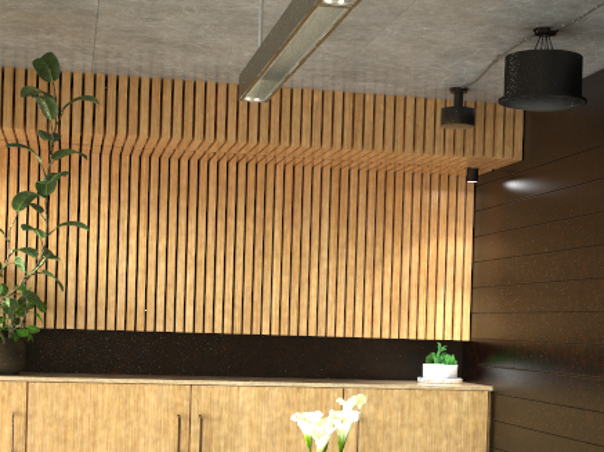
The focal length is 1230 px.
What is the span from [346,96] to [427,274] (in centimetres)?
201

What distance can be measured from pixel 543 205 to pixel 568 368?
4.31 ft

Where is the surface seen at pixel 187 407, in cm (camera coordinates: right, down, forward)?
(-89, 141, 948)

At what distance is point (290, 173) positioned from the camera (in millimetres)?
10397

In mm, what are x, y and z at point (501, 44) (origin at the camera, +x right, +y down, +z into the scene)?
(1232, -1112, 7686)

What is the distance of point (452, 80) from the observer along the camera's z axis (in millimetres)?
8821

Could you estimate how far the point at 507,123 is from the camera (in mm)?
9586

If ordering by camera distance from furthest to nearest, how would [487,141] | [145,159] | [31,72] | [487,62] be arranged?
1. [145,159]
2. [487,141]
3. [31,72]
4. [487,62]

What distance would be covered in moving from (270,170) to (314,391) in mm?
1936

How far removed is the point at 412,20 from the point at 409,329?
3919 millimetres

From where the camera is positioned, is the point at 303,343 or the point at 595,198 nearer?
the point at 595,198

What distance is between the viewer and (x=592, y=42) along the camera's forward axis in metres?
7.53

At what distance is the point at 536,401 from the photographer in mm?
8990

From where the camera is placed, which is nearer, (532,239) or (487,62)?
(487,62)

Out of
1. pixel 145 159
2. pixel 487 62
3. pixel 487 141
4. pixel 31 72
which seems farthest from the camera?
pixel 145 159

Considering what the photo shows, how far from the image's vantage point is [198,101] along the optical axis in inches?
360

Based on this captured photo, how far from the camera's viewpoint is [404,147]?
31.0ft

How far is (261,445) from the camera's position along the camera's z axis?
377 inches

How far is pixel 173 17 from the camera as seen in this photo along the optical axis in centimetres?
731

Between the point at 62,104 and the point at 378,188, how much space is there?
9.48 ft

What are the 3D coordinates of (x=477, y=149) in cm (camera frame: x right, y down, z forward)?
(136, -58, 952)

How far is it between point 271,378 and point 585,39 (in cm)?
424
